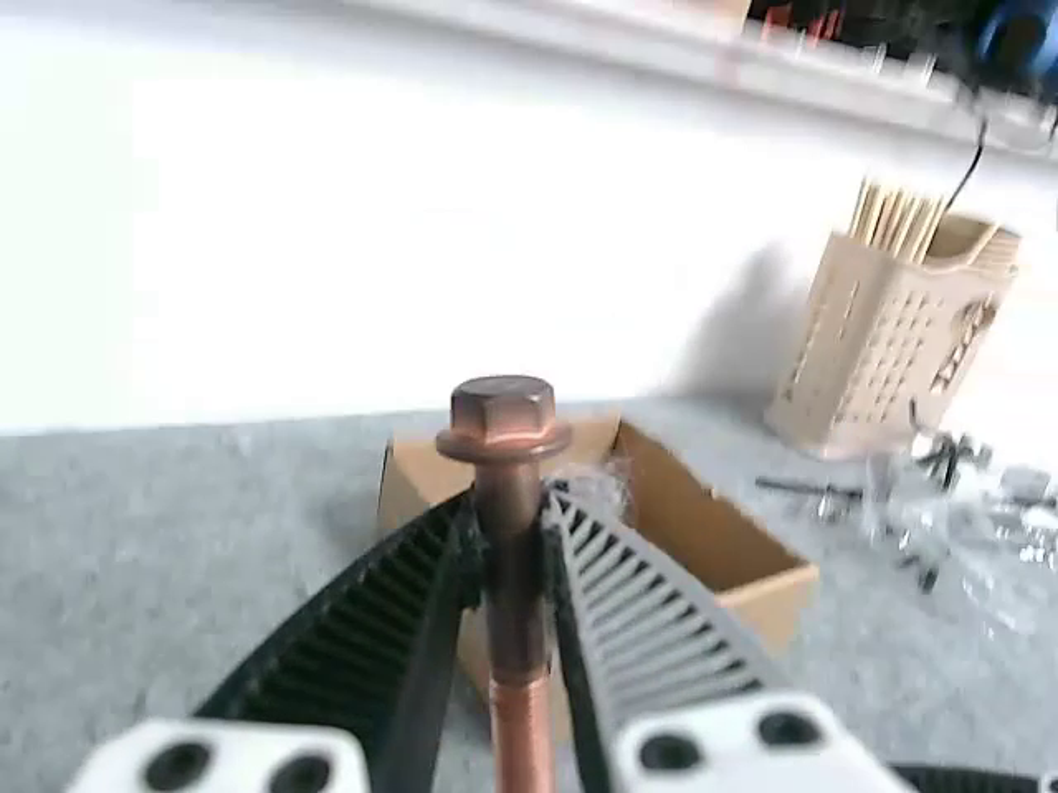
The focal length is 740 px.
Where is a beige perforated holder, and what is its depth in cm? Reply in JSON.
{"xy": [895, 329], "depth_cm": 66.3}
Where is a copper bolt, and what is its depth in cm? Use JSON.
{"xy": [505, 430], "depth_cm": 11.9}
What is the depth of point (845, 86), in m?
0.66
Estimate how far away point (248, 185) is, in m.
0.50
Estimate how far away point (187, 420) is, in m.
0.54
